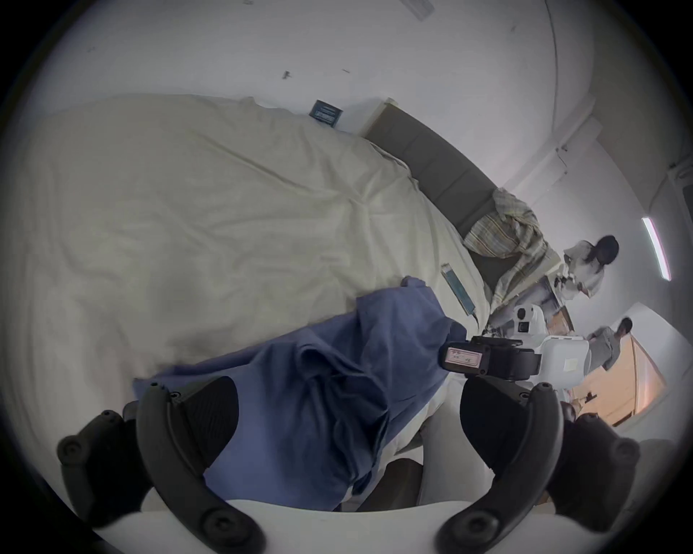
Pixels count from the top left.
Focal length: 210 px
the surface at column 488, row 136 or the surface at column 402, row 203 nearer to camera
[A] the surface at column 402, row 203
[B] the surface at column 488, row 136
A
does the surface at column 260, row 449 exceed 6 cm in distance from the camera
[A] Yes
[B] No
A
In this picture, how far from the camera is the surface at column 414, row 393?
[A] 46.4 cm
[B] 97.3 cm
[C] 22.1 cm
C
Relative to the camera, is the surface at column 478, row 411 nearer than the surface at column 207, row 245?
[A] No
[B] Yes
B
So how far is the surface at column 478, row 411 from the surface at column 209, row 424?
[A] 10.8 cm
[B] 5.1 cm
A
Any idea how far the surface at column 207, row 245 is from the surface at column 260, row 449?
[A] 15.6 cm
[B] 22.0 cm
B
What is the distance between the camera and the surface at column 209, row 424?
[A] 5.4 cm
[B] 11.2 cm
A
